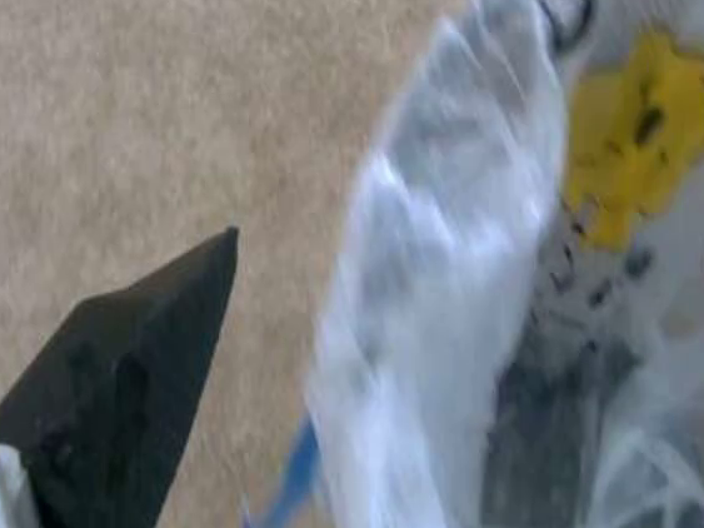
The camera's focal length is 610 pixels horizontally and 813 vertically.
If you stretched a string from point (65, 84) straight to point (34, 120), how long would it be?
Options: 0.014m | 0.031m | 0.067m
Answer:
0.031m
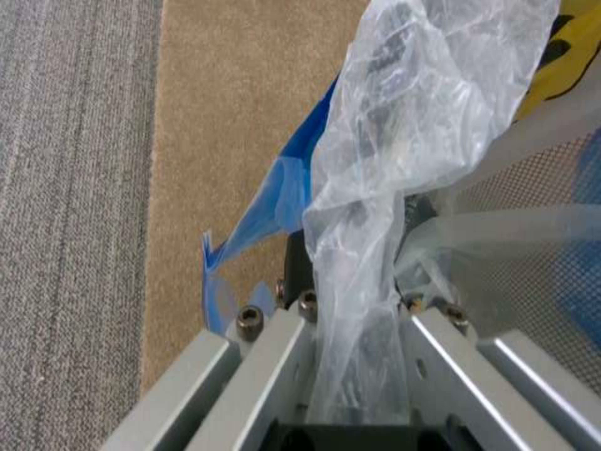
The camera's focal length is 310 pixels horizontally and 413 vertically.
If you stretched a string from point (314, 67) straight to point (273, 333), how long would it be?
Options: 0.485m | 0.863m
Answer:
0.485m
